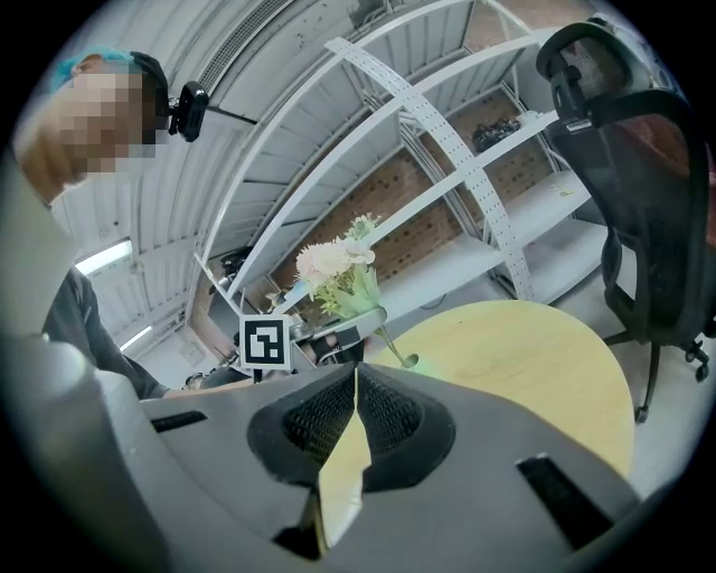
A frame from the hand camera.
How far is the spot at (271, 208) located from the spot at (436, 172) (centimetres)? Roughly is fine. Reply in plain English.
A straight line from the spot at (271, 208) to the spot at (436, 172) would be 150 cm long.
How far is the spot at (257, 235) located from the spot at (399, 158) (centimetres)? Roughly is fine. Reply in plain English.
A straight line from the spot at (257, 235) to the spot at (399, 158) would be 161 cm long.
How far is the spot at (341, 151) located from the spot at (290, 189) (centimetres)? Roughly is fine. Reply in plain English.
A straight line from the spot at (341, 151) to the spot at (290, 189) would be 95 cm long.
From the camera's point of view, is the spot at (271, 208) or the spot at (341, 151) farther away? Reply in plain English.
Between the spot at (271, 208) and the spot at (341, 151), the one that lies farther from the camera is the spot at (271, 208).
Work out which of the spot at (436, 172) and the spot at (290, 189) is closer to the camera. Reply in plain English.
Weighing the spot at (436, 172) against the spot at (290, 189) for camera distance, the nearer is the spot at (436, 172).
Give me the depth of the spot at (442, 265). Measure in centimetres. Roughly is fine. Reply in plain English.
From the lens, the spot at (442, 265) is about 101 cm away.
